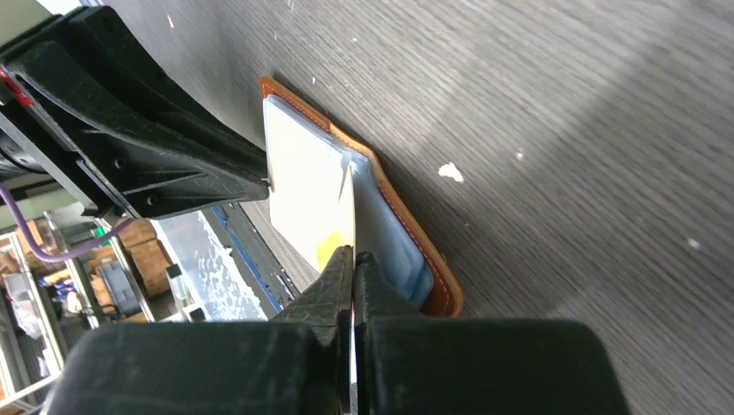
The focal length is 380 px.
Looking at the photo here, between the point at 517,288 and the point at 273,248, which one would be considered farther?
the point at 273,248

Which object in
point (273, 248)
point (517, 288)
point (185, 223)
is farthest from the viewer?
point (185, 223)

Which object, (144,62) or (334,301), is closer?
(334,301)

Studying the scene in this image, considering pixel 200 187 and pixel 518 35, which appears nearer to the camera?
pixel 518 35

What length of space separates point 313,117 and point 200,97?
175mm

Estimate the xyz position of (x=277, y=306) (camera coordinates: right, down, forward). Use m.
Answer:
(-0.078, 0.087, 0.345)

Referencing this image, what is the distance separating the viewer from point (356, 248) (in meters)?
0.158

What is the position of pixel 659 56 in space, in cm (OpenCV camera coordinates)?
(6.1, -3.2, 7.6)

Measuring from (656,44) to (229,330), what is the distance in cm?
9.5

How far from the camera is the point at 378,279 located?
10.8 cm

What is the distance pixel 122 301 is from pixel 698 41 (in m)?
4.203

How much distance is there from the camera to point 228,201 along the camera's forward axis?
8.82 inches

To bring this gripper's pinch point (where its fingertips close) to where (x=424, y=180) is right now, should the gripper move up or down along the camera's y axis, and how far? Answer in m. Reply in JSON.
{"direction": "up", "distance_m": 0.030}

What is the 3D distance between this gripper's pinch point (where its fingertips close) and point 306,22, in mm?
103

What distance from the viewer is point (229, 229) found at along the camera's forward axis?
14.76 inches

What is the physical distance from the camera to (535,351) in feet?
0.108

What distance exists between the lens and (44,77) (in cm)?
16.0

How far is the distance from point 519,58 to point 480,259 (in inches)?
2.69

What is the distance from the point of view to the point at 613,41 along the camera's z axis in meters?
0.081

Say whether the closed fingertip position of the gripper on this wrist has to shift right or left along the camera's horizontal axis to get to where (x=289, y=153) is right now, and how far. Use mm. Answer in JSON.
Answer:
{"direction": "left", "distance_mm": 35}

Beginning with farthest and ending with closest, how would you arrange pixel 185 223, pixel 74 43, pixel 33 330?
1. pixel 33 330
2. pixel 185 223
3. pixel 74 43

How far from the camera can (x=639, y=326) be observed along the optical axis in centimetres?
9.9

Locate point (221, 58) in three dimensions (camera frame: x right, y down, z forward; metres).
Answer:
(-0.093, -0.101, 0.244)

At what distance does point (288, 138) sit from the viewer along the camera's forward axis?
0.189 metres

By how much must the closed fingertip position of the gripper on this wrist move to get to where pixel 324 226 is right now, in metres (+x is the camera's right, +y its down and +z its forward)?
(-0.017, -0.011, 0.043)

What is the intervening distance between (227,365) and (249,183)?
189mm
